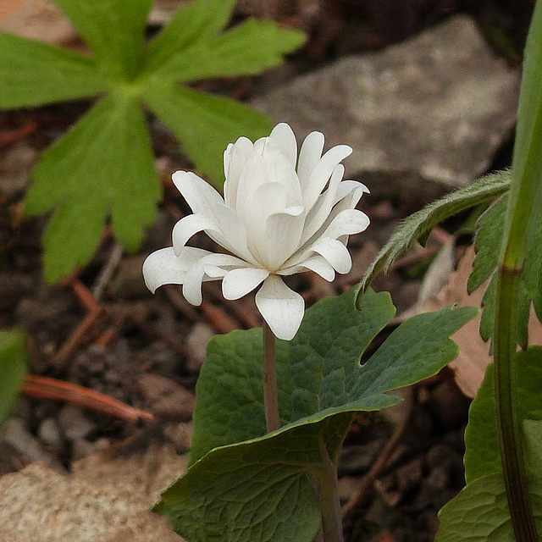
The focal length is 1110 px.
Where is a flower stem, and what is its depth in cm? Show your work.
Pixel: (509, 408)
Endpoints: (501, 266), (519, 540)
Span in pixels = sqrt((519 - 501)**2 + (540 - 266)**2) = 275 px
True span ~ 5.0 cm
Depth = focal length * true span / span in pixels = 1110 * 5.0 / 275 = 20.2 cm
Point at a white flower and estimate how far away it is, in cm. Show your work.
Pixel: (265, 224)
Endpoints: (153, 290), (351, 150)
Span in pixels = sqrt((351 - 153)**2 + (290 - 150)**2) = 242 px
True span ~ 4.6 cm
Depth = focal length * true span / span in pixels = 1110 * 4.6 / 242 = 21.1 cm
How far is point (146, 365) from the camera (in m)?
0.34
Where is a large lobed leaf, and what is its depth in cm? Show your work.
Pixel: (301, 412)
Endpoints: (174, 526), (469, 307)
Span in pixels = sqrt((469 - 174)**2 + (526 - 307)**2) = 367 px
True span ~ 7.6 cm
Depth = focal length * true span / span in pixels = 1110 * 7.6 / 367 = 23.0 cm
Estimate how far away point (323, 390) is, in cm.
23.3
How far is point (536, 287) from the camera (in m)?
0.22
